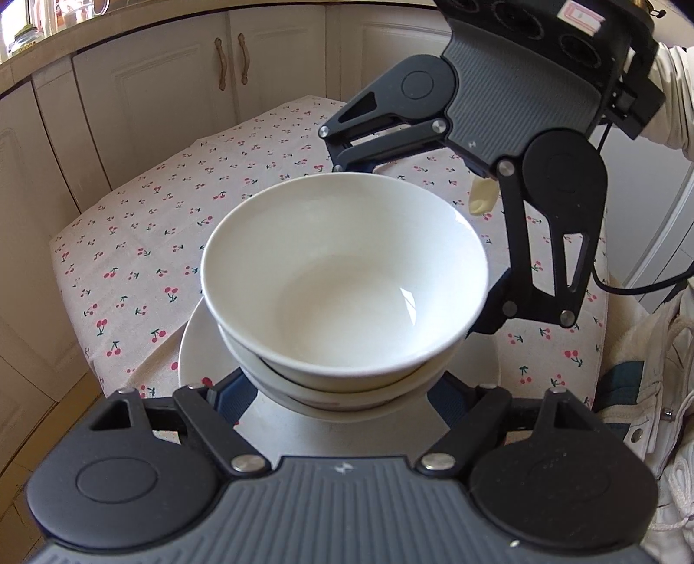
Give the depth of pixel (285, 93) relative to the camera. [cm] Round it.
81
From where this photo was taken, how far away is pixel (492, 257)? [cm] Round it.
27
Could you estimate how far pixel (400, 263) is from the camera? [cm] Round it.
15
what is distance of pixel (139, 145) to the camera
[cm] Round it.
54
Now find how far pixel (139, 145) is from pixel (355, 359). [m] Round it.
0.69
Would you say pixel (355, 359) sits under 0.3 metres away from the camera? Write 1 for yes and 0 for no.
1
